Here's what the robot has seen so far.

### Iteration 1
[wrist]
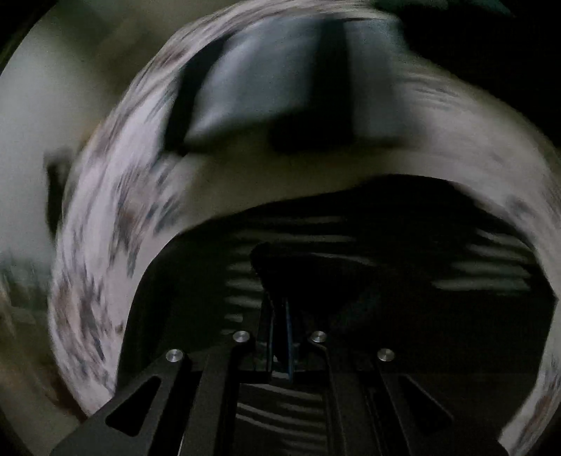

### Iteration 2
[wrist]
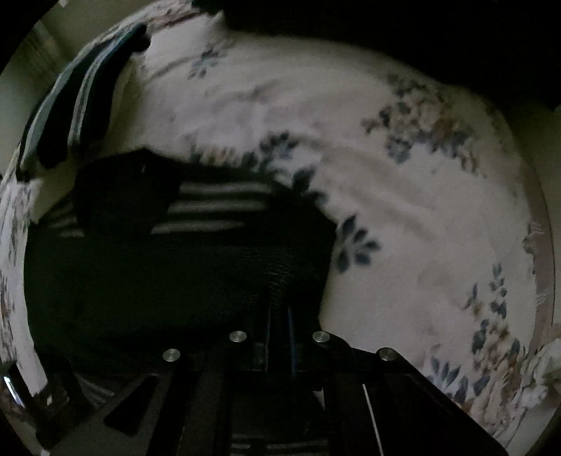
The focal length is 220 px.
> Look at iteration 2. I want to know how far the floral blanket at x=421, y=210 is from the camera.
21.2 cm
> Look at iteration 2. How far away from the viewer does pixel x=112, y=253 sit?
18.9 cm
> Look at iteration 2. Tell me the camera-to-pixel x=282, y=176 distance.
22.5 cm
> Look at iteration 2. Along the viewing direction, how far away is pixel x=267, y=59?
26.3 cm
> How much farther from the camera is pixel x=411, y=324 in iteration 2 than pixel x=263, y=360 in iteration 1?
12.3 cm
